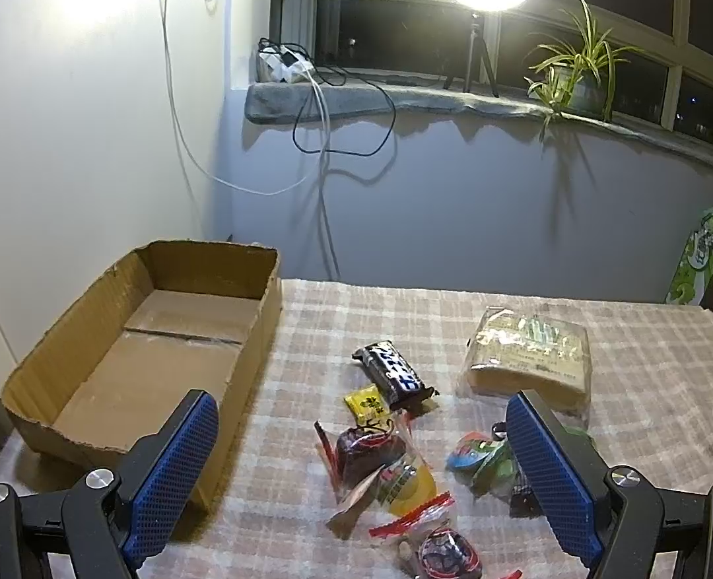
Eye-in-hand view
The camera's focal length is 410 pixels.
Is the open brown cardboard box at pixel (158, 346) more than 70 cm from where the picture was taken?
no
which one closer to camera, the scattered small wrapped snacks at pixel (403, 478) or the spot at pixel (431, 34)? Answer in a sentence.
The scattered small wrapped snacks at pixel (403, 478) are closest.
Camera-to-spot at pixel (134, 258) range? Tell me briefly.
About 39.3 cm from the camera.
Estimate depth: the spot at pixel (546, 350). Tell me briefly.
32.5 cm from the camera.
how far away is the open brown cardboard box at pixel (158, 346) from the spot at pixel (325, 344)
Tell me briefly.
About 16.2 cm apart.
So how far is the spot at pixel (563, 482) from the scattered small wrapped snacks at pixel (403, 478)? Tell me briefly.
About 18.1 cm, straight-line.
